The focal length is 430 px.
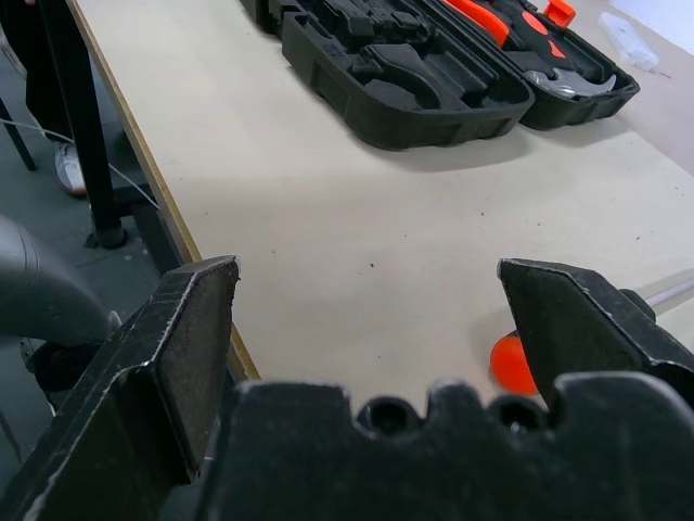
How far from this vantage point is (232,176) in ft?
0.64

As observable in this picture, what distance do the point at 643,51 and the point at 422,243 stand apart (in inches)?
23.11

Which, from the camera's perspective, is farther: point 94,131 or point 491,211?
point 94,131

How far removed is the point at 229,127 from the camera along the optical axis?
216 mm

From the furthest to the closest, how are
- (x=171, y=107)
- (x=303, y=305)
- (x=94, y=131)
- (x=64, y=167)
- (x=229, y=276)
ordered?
(x=64, y=167), (x=94, y=131), (x=171, y=107), (x=303, y=305), (x=229, y=276)

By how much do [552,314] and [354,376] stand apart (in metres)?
0.08

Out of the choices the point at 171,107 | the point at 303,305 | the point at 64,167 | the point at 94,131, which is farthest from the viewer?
the point at 64,167

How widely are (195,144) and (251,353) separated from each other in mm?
111

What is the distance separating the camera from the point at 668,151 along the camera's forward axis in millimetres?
365

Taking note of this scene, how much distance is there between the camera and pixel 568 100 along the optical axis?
0.992ft

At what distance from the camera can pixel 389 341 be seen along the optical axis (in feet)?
0.52

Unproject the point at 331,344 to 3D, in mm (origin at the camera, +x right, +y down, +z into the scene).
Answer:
(-4, 30, 152)

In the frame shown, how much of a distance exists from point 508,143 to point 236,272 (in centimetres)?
24.2

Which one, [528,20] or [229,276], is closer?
[229,276]

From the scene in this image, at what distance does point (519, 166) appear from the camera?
272 mm

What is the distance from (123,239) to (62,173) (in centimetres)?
21.9

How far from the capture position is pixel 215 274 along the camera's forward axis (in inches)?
3.39

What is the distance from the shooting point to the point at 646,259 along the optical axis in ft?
0.80

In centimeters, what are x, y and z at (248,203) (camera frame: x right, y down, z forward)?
(-4.1, -2.4, 18.6)

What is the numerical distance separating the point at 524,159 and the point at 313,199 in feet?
0.53

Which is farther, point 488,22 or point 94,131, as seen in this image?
point 94,131

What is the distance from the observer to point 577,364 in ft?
0.24

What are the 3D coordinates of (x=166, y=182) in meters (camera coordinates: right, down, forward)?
(-0.076, -0.033, 0.182)
